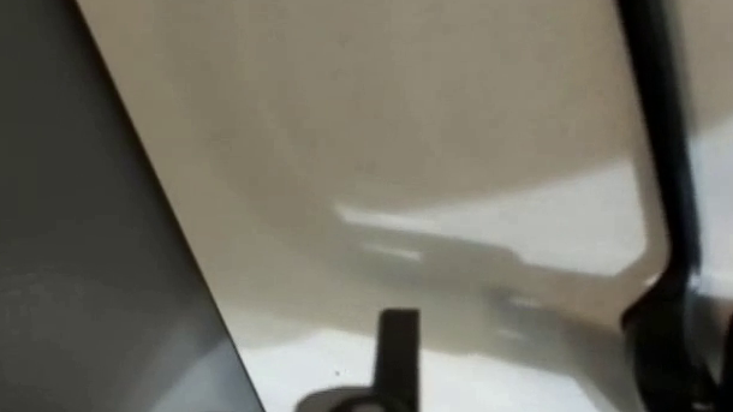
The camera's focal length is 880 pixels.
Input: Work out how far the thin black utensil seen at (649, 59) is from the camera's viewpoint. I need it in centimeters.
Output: 14.4cm
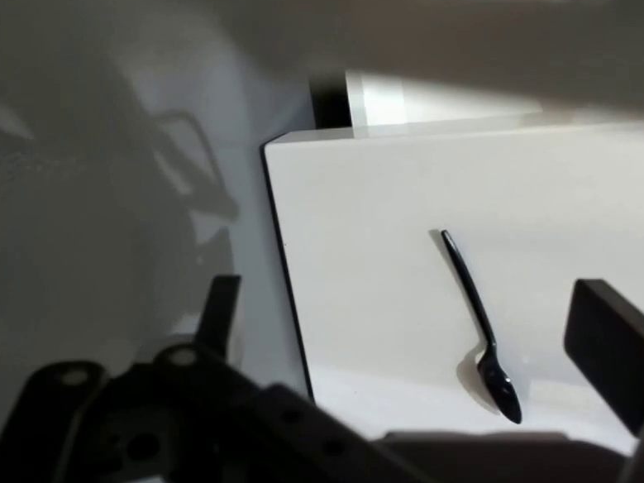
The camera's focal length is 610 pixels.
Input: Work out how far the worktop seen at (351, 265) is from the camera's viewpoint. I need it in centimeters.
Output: 42.4cm
